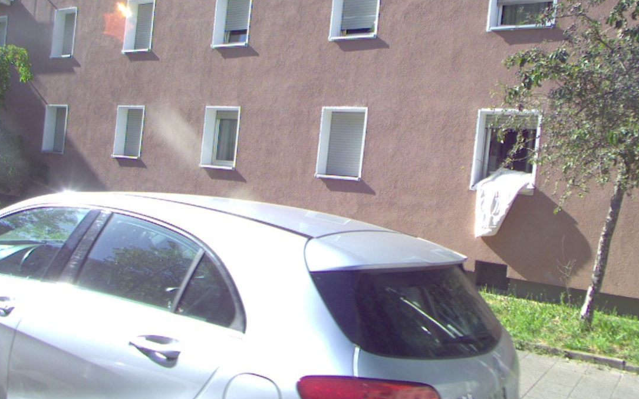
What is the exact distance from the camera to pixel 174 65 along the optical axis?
14.6m

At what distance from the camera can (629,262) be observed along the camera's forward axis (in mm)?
9024

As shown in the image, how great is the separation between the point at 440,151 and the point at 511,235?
6.35ft

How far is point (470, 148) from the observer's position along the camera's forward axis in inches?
412

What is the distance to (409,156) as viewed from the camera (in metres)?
11.1

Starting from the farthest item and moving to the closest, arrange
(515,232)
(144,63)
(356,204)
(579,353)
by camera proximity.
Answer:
(144,63) → (356,204) → (515,232) → (579,353)

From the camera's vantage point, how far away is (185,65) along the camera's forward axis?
14.4 m

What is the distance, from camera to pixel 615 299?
9.28 m

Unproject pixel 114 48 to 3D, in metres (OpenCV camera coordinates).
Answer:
(-5.64, -3.98, 15.92)

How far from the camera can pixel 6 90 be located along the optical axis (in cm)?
1862

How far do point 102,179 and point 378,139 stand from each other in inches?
332

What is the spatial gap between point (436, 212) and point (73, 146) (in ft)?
36.4

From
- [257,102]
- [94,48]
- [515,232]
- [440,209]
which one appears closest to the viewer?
[515,232]

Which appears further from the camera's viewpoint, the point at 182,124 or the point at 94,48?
the point at 94,48

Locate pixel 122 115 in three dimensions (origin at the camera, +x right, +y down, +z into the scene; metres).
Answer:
(-5.38, -2.20, 15.80)

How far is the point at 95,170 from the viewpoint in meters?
16.0

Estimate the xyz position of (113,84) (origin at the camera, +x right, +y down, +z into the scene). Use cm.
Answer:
(-561, -302, 1580)

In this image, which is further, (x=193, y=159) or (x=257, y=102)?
(x=193, y=159)

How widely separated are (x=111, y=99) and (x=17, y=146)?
410cm

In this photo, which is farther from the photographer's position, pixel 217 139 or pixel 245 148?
pixel 217 139

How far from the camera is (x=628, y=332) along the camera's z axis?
296 inches

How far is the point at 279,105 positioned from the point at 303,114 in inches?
27.9

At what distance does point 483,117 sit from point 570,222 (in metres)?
2.34
